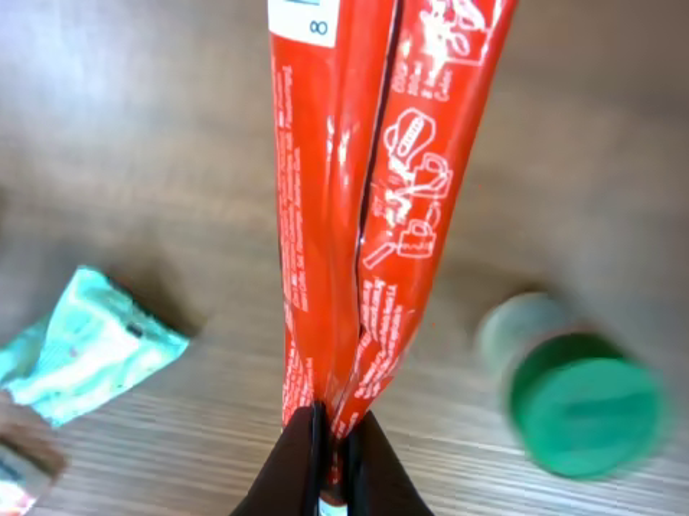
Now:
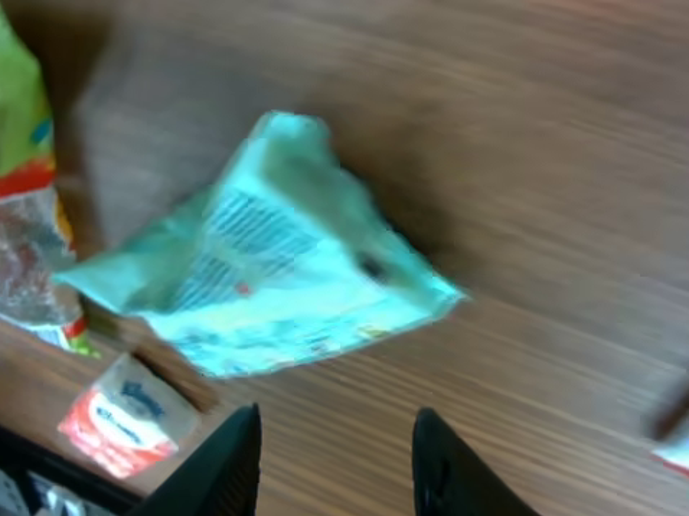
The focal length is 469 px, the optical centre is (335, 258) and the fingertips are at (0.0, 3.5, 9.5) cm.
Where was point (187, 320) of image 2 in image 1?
[42, 382]
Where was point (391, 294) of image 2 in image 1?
[149, 345]
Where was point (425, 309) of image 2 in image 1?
[171, 352]
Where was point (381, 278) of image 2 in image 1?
[143, 337]
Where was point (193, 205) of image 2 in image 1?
[43, 319]
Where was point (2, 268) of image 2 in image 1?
out of view
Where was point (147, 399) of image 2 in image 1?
[8, 469]
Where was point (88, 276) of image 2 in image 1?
out of view
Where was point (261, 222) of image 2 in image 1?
[78, 317]
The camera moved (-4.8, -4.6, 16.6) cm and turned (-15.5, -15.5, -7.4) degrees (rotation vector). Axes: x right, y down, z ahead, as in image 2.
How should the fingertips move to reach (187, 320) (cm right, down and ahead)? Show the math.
Same point in image 1: (42, 382)
Lens distortion: small
With the camera's turn undone = (42, 382) rotated by (15.5, 15.5, 7.4) degrees = (197, 220)
Shift in y = 220 - 320 = -100 px
Pixels from centre = 220 - 258 = -38 px
Depth = (focal length * move down - pixels from centre * move ahead) / shift = (469 * (-4.6) - (-38) * 16.6) / (-100) = (-2157.4 - (-630.8)) / (-100) = -1526.6 / (-100) = 15.3 cm
Right of the camera = (x - centre x) * depth / focal length = (187 - 335) * 15.3 / 469 = -4.8 cm
Down from the camera = (y - centre y) * depth / focal length = (320 - 258) * 15.3 / 469 = 2.0 cm
From the fingertips = (right, down, depth) - fingertips = (-4.8, 2.0, 15.3) - (0.0, 3.5, 9.5) = (-4.8, -1.5, 5.8) cm
Between the fingers? no
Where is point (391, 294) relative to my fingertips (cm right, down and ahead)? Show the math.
Same point in image 1: (149, 345)
Lens distortion: small
With the camera's turn undone = (149, 345) rotated by (15.5, 15.5, 7.4) degrees = (285, 200)
Shift in x = 285 - 391 = -106 px
Pixels from centre = 285 - 335 = -50 px
Depth = (focal length * move right - pixels from centre * move ahead) / shift = (469 * (-4.8) - (-50) * 16.6) / (-106) = (-2251.2 - (-830)) / (-106) = -1421.2 / (-106) = 13.4 cm
Right of the camera = (x - centre x) * depth / focal length = (391 - 335) * 13.4 / 469 = 1.6 cm
Down from the camera = (y - centre y) * depth / focal length = (294 - 258) * 13.4 / 469 = 1.0 cm
From the fingertips = (right, down, depth) - fingertips = (1.6, 1.0, 13.4) - (0.0, 3.5, 9.5) = (1.6, -2.5, 3.9) cm
Between the fingers? no
